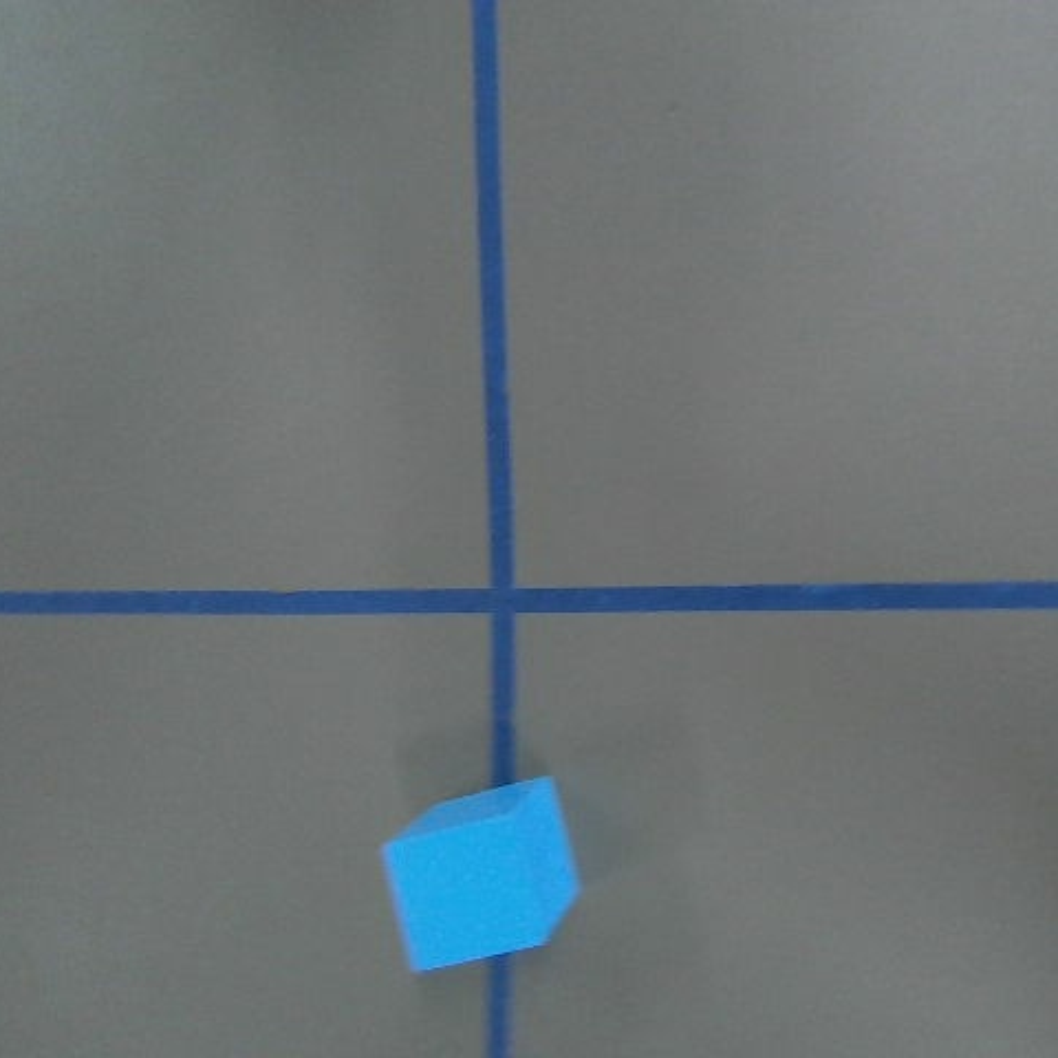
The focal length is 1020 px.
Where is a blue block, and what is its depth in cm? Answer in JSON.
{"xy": [483, 880], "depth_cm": 34.6}
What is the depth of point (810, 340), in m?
0.38
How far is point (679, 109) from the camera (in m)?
0.38
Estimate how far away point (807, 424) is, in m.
0.38
